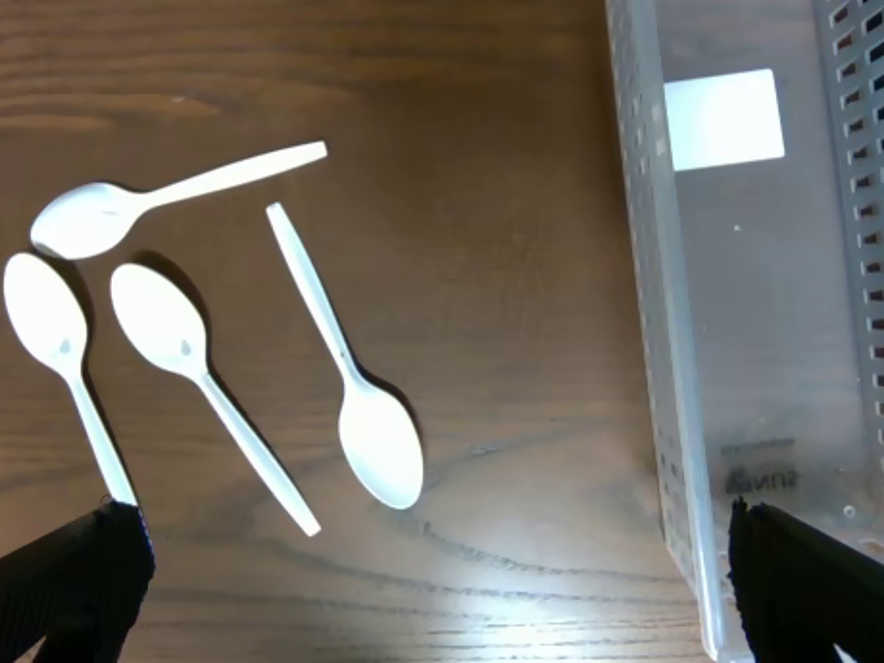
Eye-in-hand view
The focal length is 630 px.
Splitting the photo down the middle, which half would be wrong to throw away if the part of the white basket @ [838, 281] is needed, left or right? right
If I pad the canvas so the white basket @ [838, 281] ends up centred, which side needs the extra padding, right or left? right
